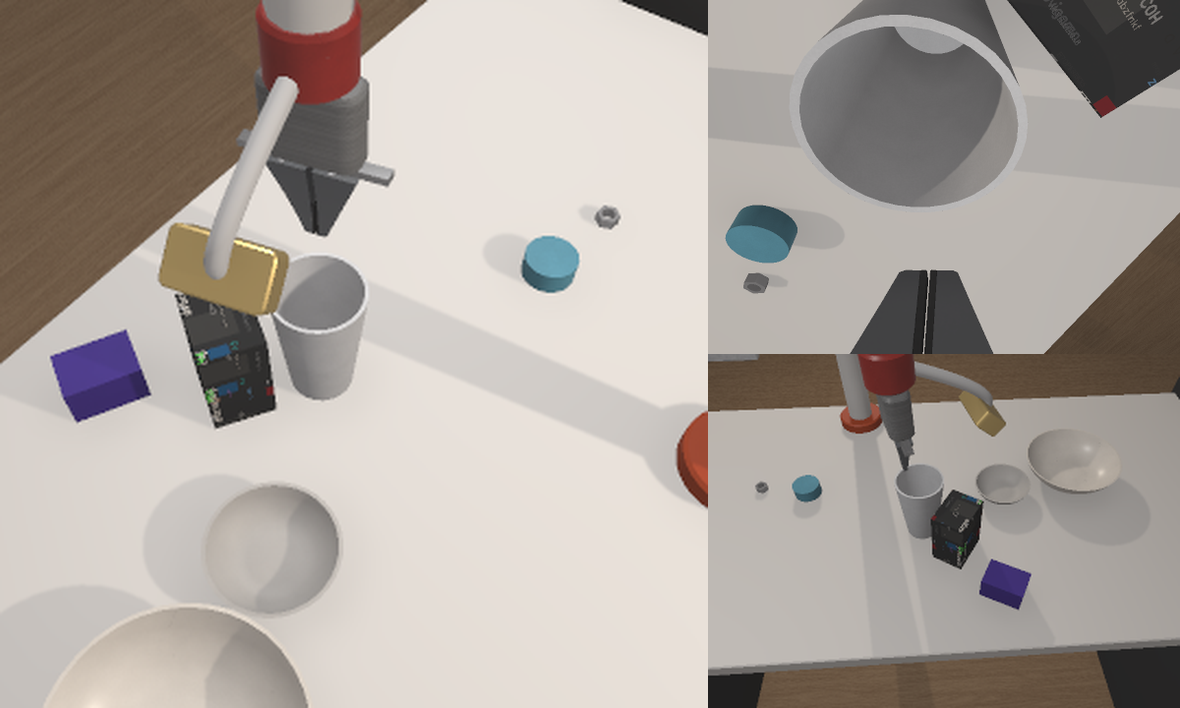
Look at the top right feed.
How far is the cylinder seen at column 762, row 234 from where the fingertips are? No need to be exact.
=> 24 centimetres
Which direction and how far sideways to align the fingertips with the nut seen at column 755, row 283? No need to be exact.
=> left by 19 centimetres
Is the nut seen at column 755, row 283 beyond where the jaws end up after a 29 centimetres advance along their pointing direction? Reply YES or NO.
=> NO
